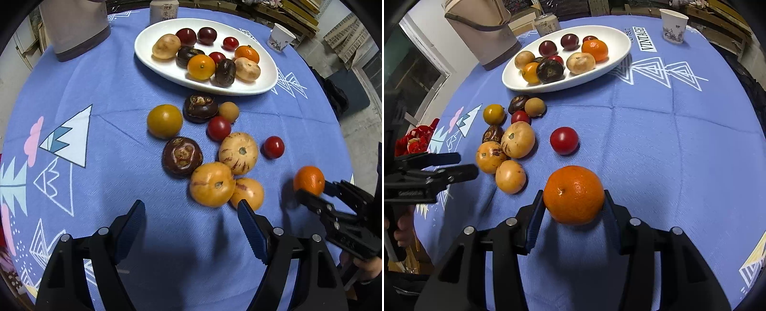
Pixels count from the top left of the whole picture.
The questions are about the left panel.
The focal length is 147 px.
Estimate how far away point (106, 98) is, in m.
0.166
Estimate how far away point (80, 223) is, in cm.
12.4
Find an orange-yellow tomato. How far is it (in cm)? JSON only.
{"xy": [212, 184], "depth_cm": 12.7}
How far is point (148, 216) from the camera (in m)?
0.142
